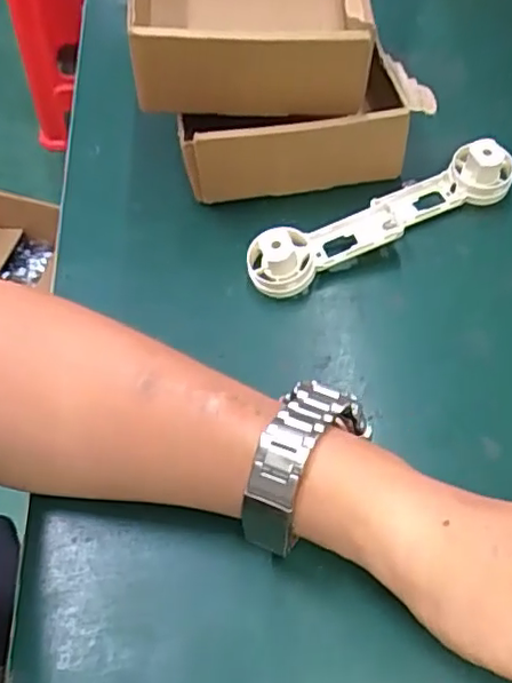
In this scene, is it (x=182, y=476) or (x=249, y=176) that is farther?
(x=249, y=176)

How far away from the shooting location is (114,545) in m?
0.331

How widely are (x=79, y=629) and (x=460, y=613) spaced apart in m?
0.175

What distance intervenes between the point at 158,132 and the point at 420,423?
0.756ft

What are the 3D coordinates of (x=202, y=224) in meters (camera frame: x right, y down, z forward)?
(-0.032, -0.071, 0.429)

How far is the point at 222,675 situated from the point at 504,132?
39.4 centimetres

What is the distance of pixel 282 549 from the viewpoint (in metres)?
0.293

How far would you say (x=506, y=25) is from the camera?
0.530 m

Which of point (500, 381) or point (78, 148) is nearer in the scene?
point (500, 381)

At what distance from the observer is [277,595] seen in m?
0.311

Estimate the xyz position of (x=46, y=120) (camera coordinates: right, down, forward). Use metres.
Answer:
(-0.429, -0.451, 1.480)

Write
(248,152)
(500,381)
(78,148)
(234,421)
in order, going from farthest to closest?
1. (78,148)
2. (248,152)
3. (500,381)
4. (234,421)

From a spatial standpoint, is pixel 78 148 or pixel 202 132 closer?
pixel 202 132

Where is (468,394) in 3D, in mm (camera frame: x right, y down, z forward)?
(115, 29, 360)

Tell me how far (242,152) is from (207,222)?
0.048 meters

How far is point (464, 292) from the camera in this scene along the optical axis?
39.3 cm

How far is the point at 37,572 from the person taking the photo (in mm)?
325

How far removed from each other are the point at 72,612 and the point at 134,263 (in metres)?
0.208

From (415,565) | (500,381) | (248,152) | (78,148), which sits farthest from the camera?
(78,148)

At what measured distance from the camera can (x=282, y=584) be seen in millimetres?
313

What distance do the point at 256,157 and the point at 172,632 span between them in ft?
0.872

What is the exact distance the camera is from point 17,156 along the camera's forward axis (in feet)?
5.089

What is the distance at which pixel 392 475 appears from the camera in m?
0.271
